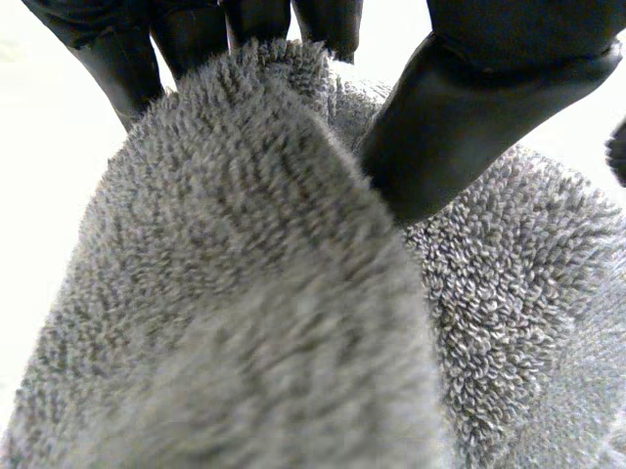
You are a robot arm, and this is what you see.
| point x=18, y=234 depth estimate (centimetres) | 45.7 |
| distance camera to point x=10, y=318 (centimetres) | 45.6 |
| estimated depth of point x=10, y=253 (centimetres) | 45.4 |
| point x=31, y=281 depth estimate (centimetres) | 46.6 |
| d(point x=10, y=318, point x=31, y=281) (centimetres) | 4.7 |
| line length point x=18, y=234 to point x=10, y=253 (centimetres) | 2.4 |
